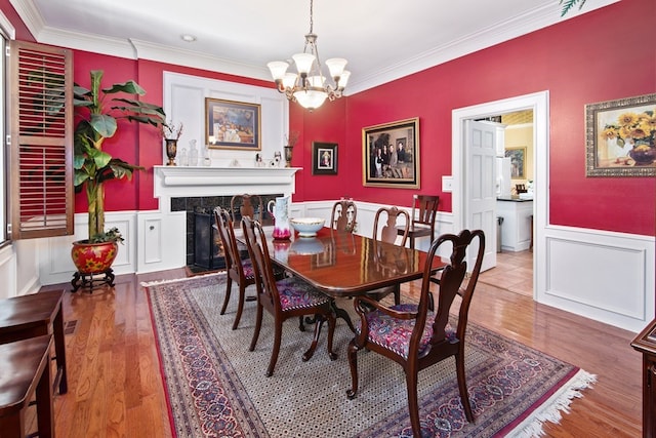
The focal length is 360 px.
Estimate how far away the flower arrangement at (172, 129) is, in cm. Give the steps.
Edges: (161, 130), (183, 130)
Real span ≈ 29.2 cm
Span in the image = 183 - 161 = 22 px
Distance from the camera = focal length · real span / span in the image = 360 · 29.2 / 22 = 477.8 cm
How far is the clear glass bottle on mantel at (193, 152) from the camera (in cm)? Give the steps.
Edges: (193, 139), (193, 166)
Real span ≈ 36.0 cm
Span in the image = 166 - 139 = 27 px
Distance from the camera = focal length · real span / span in the image = 360 · 36.0 / 27 = 480.0 cm
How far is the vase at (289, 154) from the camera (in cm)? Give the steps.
Edges: (288, 145), (288, 167)
Real span ≈ 33.3 cm
Span in the image = 167 - 145 = 22 px
Distance from the camera = focal length · real span / span in the image = 360 · 33.3 / 22 = 544.9 cm
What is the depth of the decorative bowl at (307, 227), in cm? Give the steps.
Edges: (290, 223), (325, 223)
Real span ≈ 30.6 cm
Span in the image = 325 - 290 = 35 px
Distance from the camera = focal length · real span / span in the image = 360 · 30.6 / 35 = 314.7 cm
